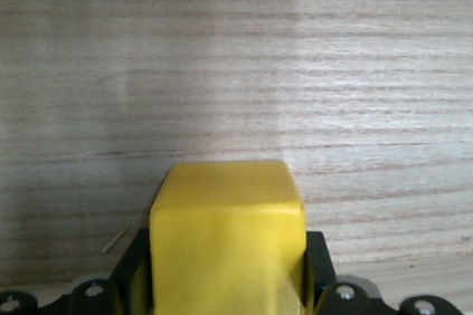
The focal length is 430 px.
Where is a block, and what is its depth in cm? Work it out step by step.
Pixel: (227, 253)
Endpoints: (151, 257), (304, 250)
Size in pixels = sqrt((304 - 151)^2 + (257 - 250)^2) = 153 px
Physical size: about 4.9 cm
Distance = focal length * physical size / size in pixels = 430 * 4.9 / 153 = 13.8 cm
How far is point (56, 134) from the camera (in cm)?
17.6
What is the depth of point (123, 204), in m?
0.183
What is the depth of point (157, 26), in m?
0.175
